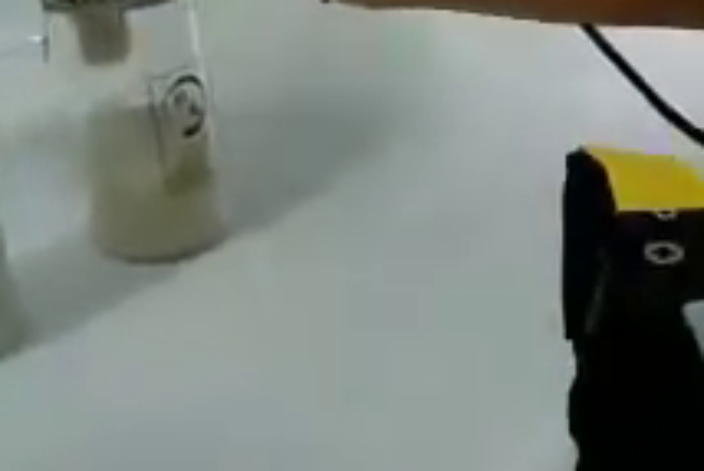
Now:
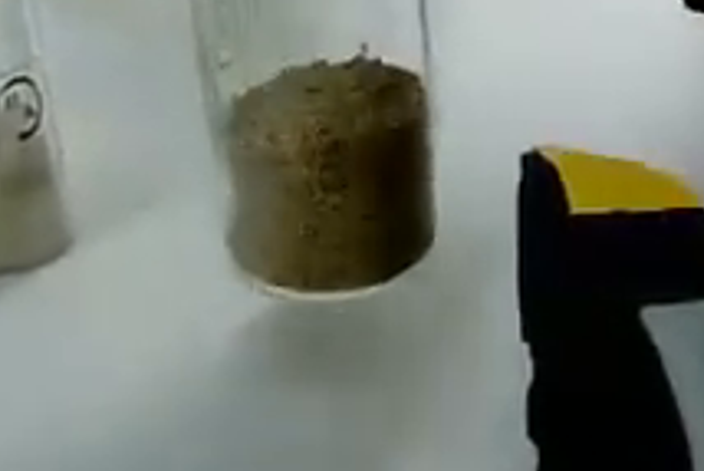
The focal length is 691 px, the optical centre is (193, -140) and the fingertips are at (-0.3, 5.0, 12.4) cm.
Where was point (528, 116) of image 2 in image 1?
[639, 118]
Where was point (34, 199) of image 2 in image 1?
[197, 192]
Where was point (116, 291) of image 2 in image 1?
[265, 280]
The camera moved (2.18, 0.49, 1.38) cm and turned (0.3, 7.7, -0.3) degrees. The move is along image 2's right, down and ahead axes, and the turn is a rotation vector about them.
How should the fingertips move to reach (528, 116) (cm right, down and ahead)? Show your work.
In image 1: (639, 118)
Lens distortion: too large to triangulate
Estimated depth ~ 26.8 cm
Right of the camera ~ 15.0 cm
Down from the camera ~ 11.5 cm
Offset = (right, down, depth) - fingertips = (15.0, 11.5, 26.8) - (-0.3, 5.0, 12.4) = (15.3, 6.5, 14.4) cm
Is that point where the fingertips would close? no
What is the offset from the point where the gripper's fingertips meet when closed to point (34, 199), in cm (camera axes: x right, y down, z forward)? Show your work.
In image 1: (197, 192)
Lens distortion: too large to triangulate
Estimated depth ~ 20.7 cm
Right of the camera ~ -5.3 cm
Down from the camera ~ 11.3 cm
Offset = (right, down, depth) - fingertips = (-5.3, 11.3, 20.7) - (-0.3, 5.0, 12.4) = (-5.0, 6.3, 8.3) cm
Is that point where the fingertips would close? no
